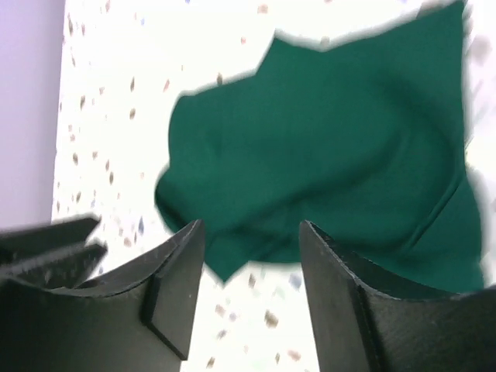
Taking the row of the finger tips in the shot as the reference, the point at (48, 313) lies below it.
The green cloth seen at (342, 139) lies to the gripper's right.
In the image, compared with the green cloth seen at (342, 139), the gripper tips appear lower.
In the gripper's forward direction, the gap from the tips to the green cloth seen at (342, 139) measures 8.7 cm.
